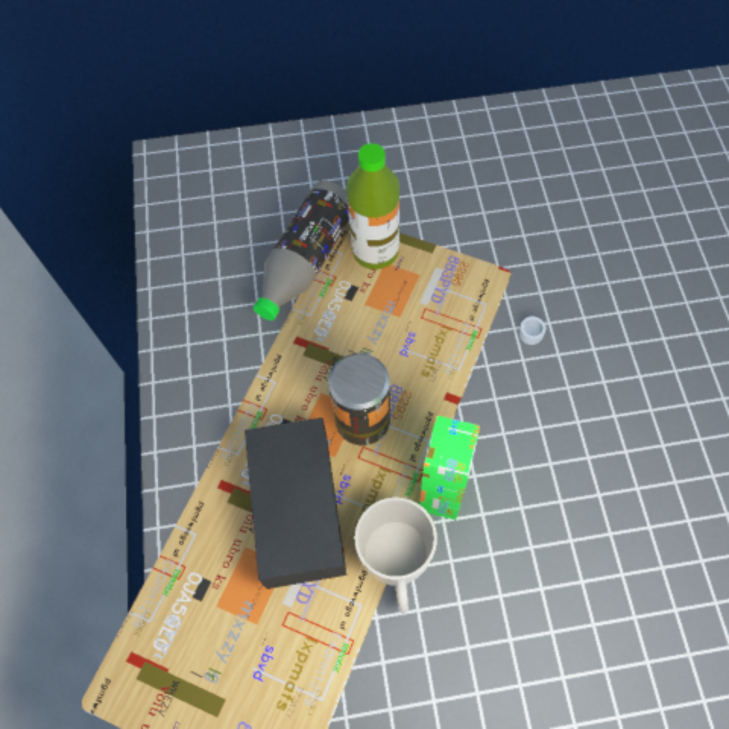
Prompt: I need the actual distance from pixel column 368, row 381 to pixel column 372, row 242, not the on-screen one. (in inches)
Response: 8.9

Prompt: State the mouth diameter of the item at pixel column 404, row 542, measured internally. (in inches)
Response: 3.1

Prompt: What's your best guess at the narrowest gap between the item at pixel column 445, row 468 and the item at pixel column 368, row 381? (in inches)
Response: 2.6

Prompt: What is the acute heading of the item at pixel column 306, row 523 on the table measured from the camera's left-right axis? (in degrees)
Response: 81

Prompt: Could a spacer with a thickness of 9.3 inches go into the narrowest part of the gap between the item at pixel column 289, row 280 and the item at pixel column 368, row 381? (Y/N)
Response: N.

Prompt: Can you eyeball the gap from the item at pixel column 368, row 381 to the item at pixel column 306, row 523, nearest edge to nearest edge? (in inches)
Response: 0.5

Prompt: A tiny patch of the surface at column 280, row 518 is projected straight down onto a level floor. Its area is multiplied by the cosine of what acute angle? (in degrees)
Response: 0

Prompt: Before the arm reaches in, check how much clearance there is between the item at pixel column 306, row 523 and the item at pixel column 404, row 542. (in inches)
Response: 0.6

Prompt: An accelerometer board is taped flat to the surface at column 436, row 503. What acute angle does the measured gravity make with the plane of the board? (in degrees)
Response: 0

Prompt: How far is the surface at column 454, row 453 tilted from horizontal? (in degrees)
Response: 0

